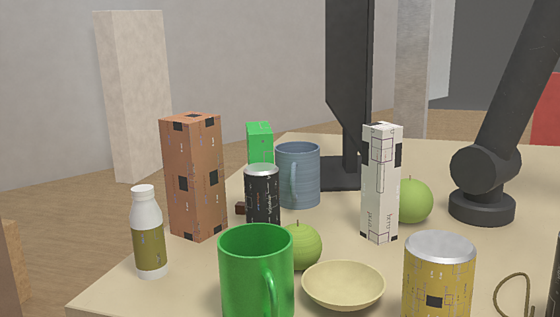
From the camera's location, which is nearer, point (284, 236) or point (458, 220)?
point (284, 236)

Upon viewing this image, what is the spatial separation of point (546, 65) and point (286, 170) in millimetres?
443

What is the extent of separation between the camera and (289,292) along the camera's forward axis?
1.801ft

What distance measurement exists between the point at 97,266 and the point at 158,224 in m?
1.521

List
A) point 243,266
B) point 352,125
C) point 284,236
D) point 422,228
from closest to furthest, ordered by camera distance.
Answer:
point 243,266 < point 284,236 < point 422,228 < point 352,125

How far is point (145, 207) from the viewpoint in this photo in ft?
2.071

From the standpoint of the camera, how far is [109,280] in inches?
25.97

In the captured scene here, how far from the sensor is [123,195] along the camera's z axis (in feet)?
9.078

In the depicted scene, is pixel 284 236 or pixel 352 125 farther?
pixel 352 125

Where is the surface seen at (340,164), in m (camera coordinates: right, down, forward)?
(0.141, 0.013, 1.097)

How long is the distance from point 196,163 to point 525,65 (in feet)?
1.680

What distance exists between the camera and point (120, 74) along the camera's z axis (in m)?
2.749

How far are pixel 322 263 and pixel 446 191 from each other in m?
0.419

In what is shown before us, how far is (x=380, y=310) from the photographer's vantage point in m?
0.576

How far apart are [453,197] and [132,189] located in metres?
0.538

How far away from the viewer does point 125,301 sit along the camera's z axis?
61.0 cm

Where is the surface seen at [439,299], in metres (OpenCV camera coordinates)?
(0.165, 0.146, 0.486)

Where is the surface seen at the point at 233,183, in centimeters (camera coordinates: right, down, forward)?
(-10.2, 5.4, 102.3)

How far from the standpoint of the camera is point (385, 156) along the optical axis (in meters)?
0.692

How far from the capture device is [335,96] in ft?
3.535

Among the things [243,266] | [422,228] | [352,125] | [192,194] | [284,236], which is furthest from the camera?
[352,125]

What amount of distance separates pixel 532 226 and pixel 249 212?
47.4 centimetres

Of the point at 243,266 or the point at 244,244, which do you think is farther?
the point at 244,244
